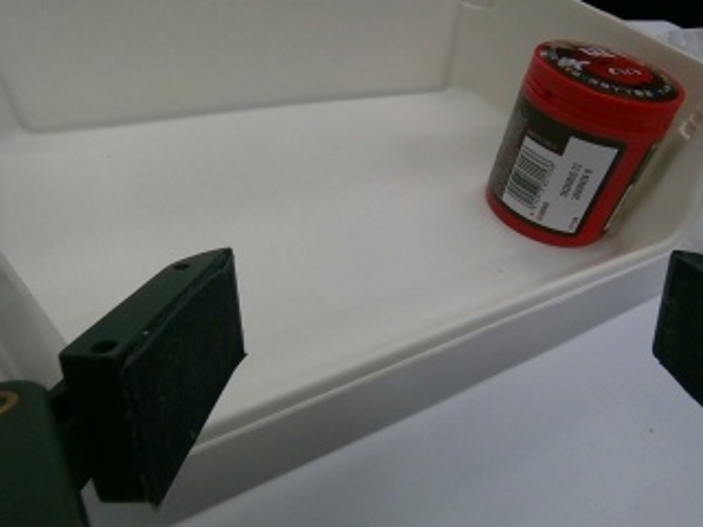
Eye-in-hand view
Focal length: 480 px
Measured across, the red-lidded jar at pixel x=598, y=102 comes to 59 millimeters.
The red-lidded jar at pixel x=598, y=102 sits 181 millimeters from the camera.
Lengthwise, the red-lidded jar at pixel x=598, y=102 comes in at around 86 millimeters.
